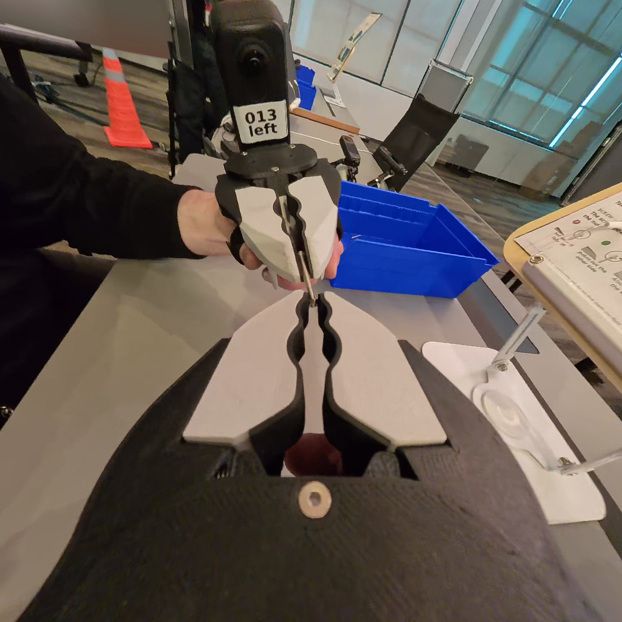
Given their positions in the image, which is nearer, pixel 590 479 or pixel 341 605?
pixel 341 605

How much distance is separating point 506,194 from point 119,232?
6.344m

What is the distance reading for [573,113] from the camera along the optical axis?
451.4 cm

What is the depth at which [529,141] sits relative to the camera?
4719mm

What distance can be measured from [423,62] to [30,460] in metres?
5.869

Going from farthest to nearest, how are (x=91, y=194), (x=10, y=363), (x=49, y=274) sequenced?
(x=49, y=274), (x=91, y=194), (x=10, y=363)

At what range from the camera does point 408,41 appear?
3932 millimetres

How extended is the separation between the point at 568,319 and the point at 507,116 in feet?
20.383

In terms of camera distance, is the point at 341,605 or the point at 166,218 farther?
the point at 166,218

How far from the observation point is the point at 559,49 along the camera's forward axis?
3960 mm

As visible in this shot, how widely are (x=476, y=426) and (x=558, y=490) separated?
14.79 inches

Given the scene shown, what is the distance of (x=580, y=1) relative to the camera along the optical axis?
142.47 inches

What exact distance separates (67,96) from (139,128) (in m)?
1.074

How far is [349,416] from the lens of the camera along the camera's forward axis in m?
0.070

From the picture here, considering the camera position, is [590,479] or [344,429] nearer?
[344,429]

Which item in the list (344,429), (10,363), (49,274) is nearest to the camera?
(344,429)

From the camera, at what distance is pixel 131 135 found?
225.5 centimetres

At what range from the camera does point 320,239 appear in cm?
15.5

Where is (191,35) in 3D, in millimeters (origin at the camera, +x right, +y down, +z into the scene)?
(-613, -1417, 1399)

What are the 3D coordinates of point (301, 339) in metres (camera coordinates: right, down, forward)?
(-0.003, 0.011, 0.101)

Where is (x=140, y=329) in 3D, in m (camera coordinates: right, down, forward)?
(-0.190, 0.021, 0.305)

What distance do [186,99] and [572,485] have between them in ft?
7.481

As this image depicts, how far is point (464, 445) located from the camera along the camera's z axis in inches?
2.48
